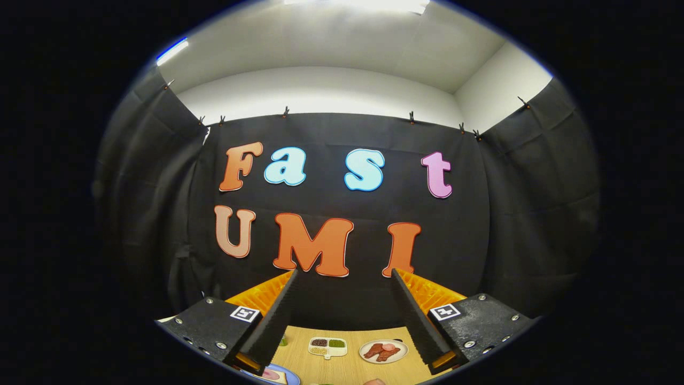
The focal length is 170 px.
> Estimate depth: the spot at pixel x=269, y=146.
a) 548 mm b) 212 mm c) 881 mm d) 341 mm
c
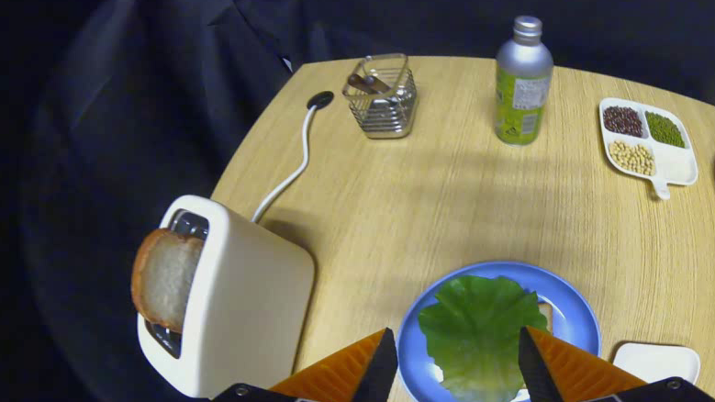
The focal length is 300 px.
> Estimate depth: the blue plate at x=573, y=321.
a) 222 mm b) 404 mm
a
